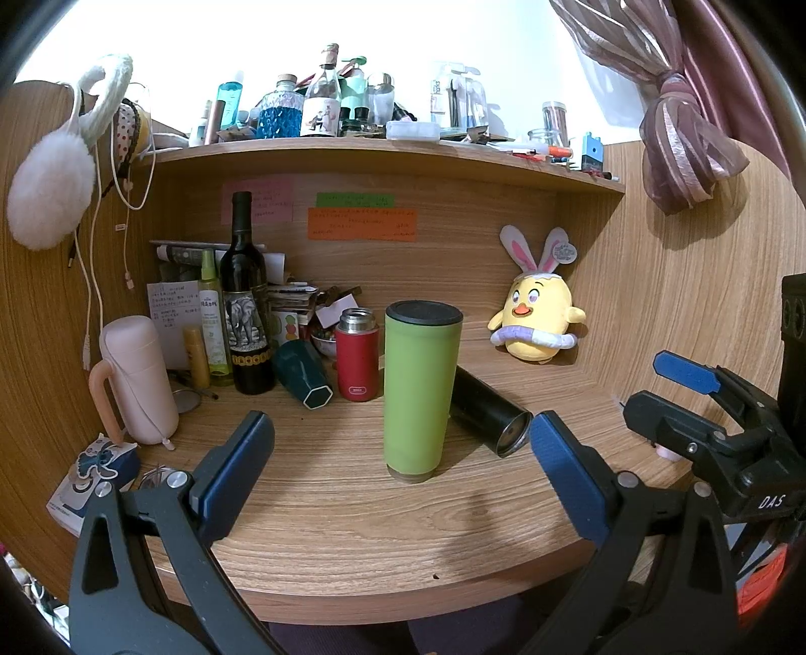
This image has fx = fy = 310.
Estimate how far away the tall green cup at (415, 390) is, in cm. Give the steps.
Physical span ~ 6.1 cm
Edges: (383, 386), (451, 395)
Span in pixels = sqrt((451 - 383)**2 + (395 - 386)**2) = 69 px
Distance from the camera = focal length * physical span / span in pixels = 310 * 6.1 / 69 = 27.4 cm
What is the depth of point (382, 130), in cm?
34.3
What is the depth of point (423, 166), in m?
0.44
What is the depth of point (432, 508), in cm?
26.3
